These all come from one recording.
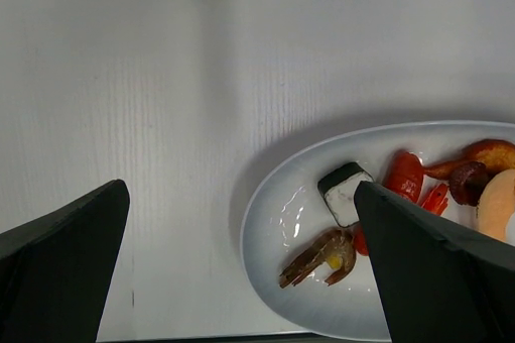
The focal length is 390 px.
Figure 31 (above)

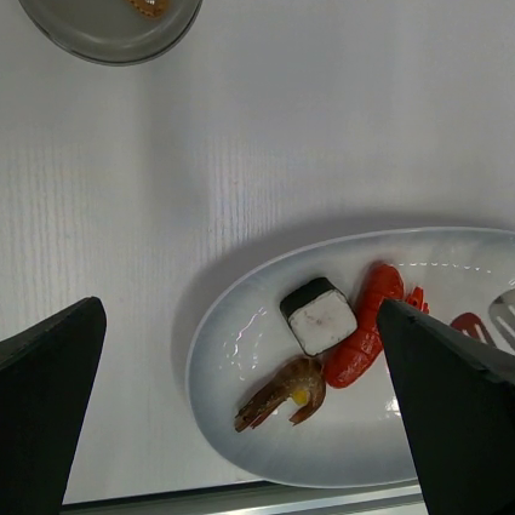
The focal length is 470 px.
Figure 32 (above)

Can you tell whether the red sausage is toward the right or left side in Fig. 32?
right

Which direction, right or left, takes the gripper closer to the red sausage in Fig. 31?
right

